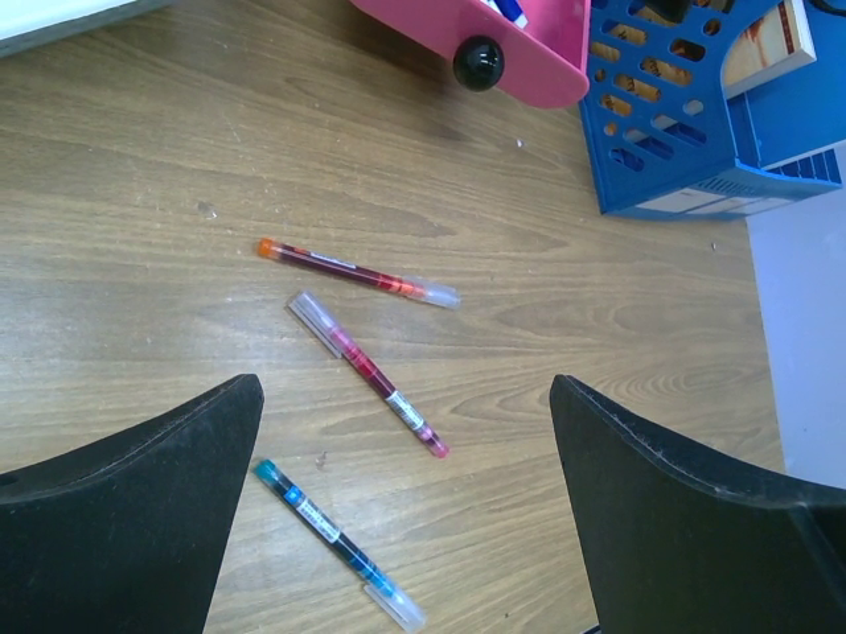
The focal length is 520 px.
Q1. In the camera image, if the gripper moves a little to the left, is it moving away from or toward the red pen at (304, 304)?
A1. toward

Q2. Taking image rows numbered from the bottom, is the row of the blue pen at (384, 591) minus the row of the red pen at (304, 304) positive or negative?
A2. negative

